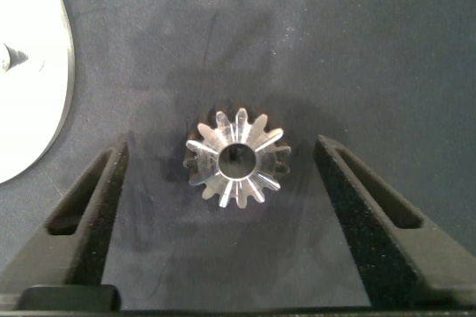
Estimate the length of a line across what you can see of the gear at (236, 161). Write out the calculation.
True span ~ 3.6 cm
Edge pixels: (233, 197), (242, 107)
Apparent span = sqrt((242 - 233)**2 + (197 - 107)**2) = 90 px
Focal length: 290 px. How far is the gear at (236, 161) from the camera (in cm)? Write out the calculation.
Distance from the camera = focal length * true span / apparent span = 290 * 3.6 / 90 = 11.6 cm
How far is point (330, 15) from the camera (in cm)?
11.7
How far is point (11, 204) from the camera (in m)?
0.152
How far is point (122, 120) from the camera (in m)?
0.134
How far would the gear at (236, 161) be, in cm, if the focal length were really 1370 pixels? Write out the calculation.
Distance from the camera = focal length * true span / apparent span = 1370 * 3.6 / 90 = 54.8 cm
